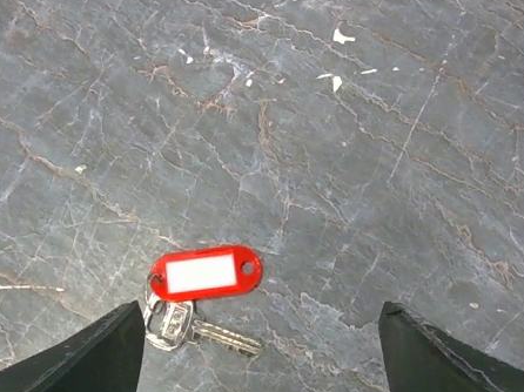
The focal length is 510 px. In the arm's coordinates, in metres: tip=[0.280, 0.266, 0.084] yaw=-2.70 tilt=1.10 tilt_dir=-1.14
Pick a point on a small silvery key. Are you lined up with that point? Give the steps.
Small silvery key: at (183, 328)
Spot straight below the gripper: (258, 331)
Offset right in the picture ≈ -0.031 m
Offset up in the picture ≈ 0.002 m
Picture right, in the arm's axes = (cos(yaw), sin(yaw)) = (cos(-2.70), sin(-2.70)) = (-0.904, -0.427)
Picture up, in the arm's axes = (-sin(yaw), cos(yaw)) = (0.427, -0.904)
Move = offset right × picture right + offset up × picture up = -0.031 × (-0.904, -0.427) + 0.002 × (0.427, -0.904) = (0.029, 0.011) m
Target = tip + move = (0.280, 0.266) + (0.029, 0.011) = (0.309, 0.277) m
Distance to move = √(0.029² + 0.011²) = 0.031 m
Lined up (within 0.02 m)? 0.031 ≥ 0.02, so no
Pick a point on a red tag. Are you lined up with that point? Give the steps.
Red tag: at (208, 272)
Spot straight below the gripper: (258, 331)
Offset right in the picture ≈ -0.021 m
Offset up in the picture ≈ 0.025 m
Picture right, in the arm's axes = (cos(yaw), sin(yaw)) = (cos(-2.70), sin(-2.70)) = (-0.904, -0.427)
Picture up, in the arm's axes = (-sin(yaw), cos(yaw)) = (0.427, -0.904)
Move = offset right × picture right + offset up × picture up = -0.021 × (-0.904, -0.427) + 0.025 × (0.427, -0.904) = (0.030, -0.014) m
Target = tip + move = (0.280, 0.266) + (0.030, -0.014) = (0.310, 0.252) m
Distance to move = √(0.030² + (-0.014)²) = 0.033 m
Lined up (within 0.02 m)? 0.033 ≥ 0.02, so no
